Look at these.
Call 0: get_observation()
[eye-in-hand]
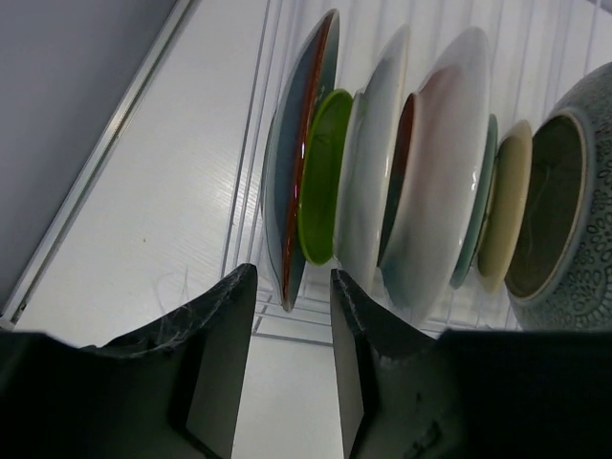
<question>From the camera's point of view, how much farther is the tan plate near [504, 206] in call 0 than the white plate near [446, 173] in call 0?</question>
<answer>75 millimeters.</answer>
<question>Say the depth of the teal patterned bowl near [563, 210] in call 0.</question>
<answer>239 millimeters.</answer>
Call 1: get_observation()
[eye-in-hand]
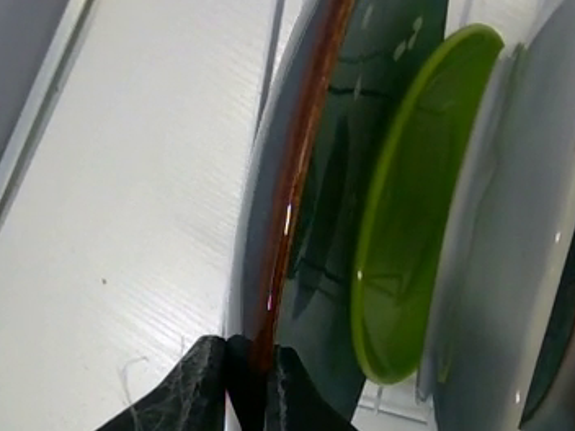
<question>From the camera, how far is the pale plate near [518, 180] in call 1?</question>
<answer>147 millimeters.</answer>
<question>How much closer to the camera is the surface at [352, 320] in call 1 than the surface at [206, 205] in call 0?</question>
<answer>185 millimeters.</answer>
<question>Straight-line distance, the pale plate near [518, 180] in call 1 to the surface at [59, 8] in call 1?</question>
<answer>334 millimeters.</answer>
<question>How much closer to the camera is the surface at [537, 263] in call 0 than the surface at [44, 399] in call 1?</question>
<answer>151 millimeters.</answer>
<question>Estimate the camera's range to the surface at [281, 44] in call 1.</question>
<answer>356 millimeters.</answer>
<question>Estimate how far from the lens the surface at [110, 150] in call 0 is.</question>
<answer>406 millimeters.</answer>
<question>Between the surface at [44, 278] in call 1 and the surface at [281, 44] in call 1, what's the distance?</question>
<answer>205 millimeters.</answer>
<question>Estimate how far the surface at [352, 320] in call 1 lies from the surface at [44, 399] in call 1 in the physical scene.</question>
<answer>279 millimeters.</answer>
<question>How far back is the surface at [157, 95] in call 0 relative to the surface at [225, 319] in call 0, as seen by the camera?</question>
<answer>306 millimeters.</answer>
